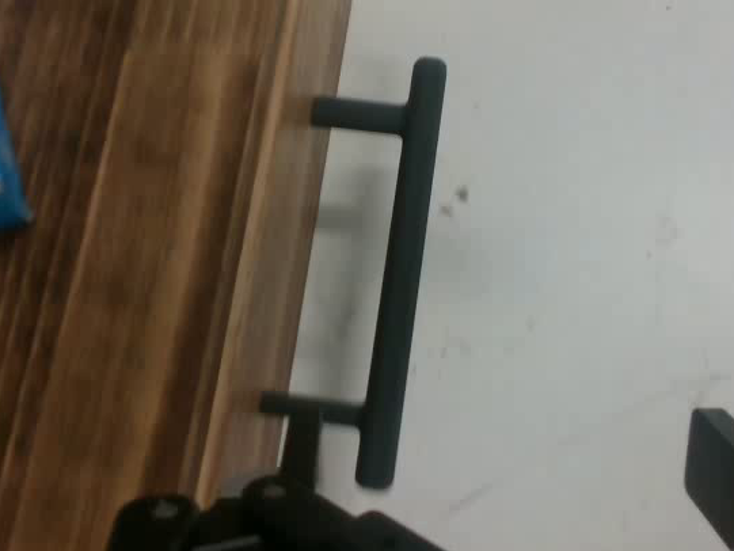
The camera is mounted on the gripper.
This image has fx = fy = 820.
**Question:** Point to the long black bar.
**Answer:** (404,268)

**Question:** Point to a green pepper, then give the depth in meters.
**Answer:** This photo doesn't show any green pepper.

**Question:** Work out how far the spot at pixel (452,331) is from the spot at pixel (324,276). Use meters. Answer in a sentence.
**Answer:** It's about 0.07 m.

